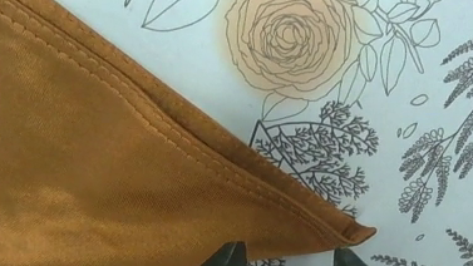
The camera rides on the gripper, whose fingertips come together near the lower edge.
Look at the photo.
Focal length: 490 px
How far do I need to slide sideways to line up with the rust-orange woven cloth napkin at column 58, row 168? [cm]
left 7.6
